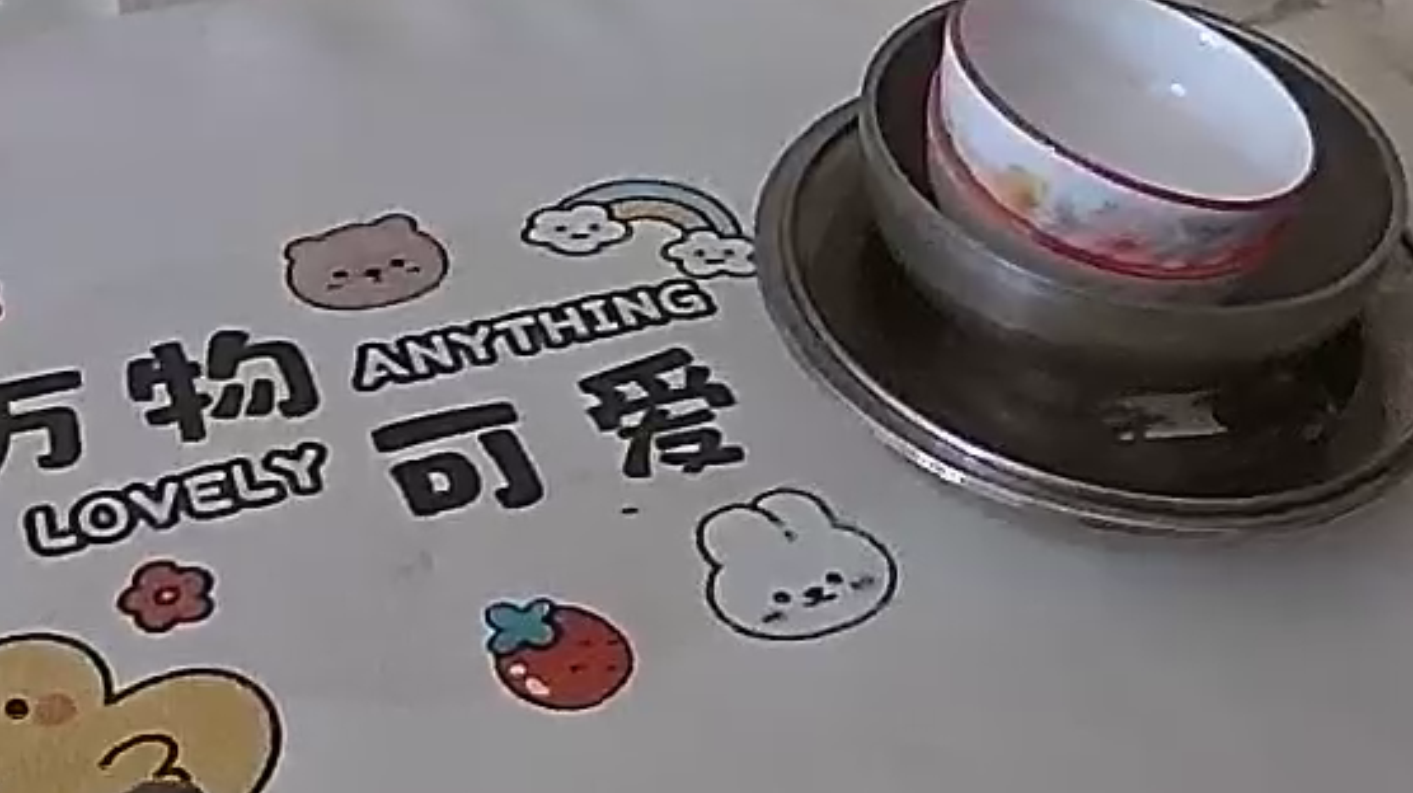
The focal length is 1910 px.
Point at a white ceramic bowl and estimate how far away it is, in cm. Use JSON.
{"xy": [1101, 123], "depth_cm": 41.0}
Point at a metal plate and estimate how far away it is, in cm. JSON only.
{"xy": [1284, 443], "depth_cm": 40.2}
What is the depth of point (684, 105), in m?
0.512
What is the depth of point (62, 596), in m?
0.355
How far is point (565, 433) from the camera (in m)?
0.412
